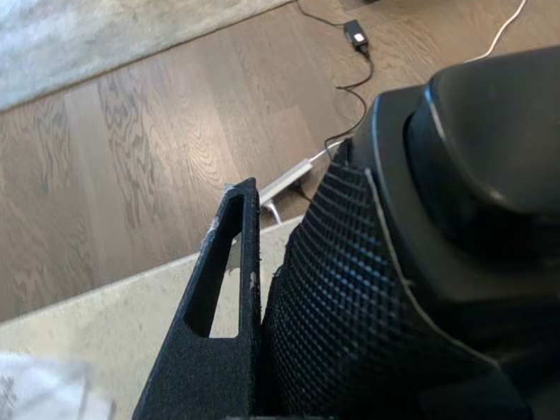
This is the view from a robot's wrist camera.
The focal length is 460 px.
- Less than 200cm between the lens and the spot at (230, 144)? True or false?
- true
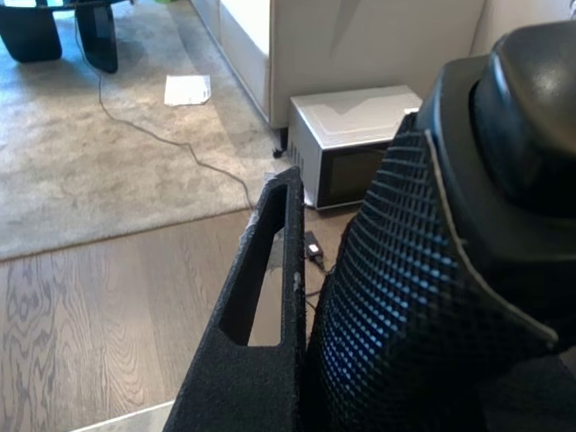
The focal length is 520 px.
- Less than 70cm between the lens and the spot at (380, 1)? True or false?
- false
